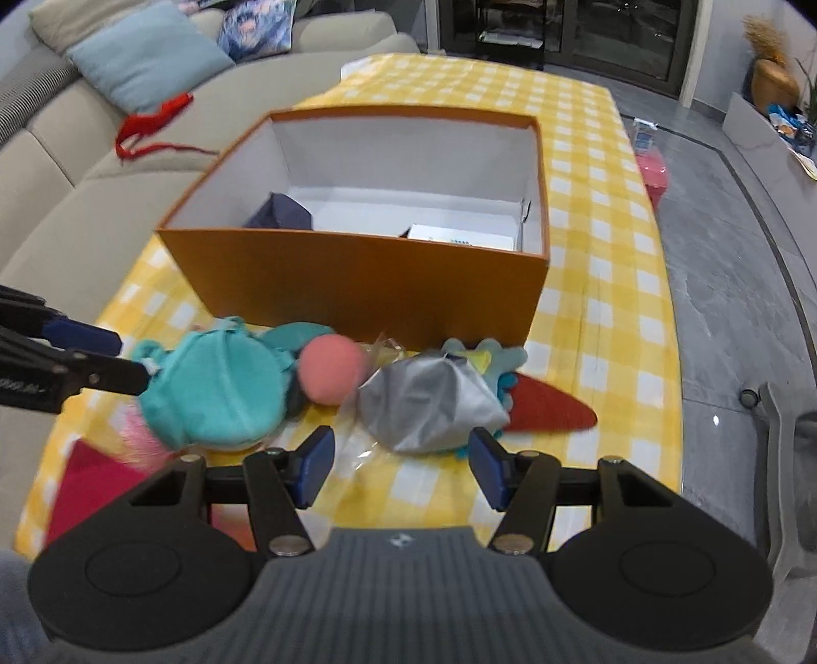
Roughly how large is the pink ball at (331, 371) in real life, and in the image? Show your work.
True span ≈ 4.9 cm
Edges: (331, 334), (331, 405)
Span in pixels = 405 - 334 = 71 px
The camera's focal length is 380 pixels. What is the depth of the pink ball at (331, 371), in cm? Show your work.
Distance = focal length × true span / span in pixels = 380 × 4.9 / 71 = 26.2 cm
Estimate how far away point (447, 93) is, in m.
0.59
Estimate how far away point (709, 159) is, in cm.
121.8
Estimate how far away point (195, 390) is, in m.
0.25
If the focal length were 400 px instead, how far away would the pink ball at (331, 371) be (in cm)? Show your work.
Distance = focal length × true span / span in pixels = 400 × 4.9 / 71 = 27.6 cm
